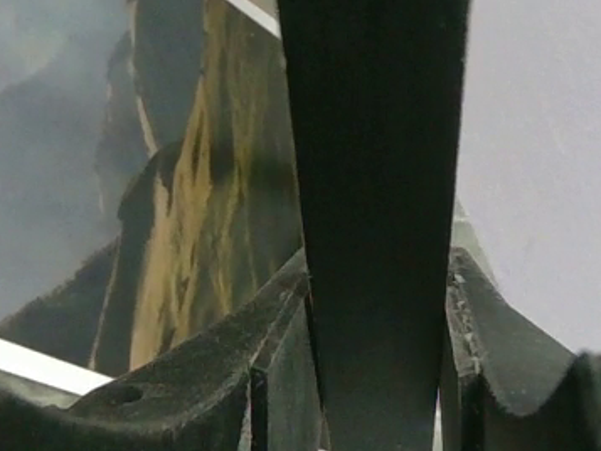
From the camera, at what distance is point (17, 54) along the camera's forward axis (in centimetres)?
40.9

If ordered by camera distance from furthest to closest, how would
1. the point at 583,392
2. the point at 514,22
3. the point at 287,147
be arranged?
the point at 514,22 > the point at 287,147 > the point at 583,392

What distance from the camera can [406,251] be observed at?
0.312 feet

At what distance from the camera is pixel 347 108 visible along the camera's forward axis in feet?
0.255

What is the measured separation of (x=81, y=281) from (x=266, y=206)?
0.139 m

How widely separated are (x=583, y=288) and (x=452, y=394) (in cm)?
56.1

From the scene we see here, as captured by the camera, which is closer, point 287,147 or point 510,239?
point 287,147

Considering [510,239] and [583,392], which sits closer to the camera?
[583,392]

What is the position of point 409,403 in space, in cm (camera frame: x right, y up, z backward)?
(1.8, -2.9, -12.0)

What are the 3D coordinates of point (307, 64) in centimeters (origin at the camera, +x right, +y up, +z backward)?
(0.1, 1.6, -7.4)

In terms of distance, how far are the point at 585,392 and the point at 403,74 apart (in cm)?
4.5

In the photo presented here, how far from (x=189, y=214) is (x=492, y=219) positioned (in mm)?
307

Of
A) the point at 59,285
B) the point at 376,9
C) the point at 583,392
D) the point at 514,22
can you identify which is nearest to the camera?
the point at 583,392

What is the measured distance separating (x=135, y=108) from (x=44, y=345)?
0.485 ft

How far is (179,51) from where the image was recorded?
48.2 cm

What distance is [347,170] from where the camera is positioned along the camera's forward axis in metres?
0.085

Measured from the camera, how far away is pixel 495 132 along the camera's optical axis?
24.29 inches

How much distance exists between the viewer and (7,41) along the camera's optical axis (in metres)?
0.408

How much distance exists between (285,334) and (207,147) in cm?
38.5

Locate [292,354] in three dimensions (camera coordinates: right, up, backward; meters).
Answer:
(-0.001, -0.017, -0.101)

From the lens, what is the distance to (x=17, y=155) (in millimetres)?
394

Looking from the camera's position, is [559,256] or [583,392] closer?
[583,392]

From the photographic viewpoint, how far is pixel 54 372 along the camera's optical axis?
1.229 feet
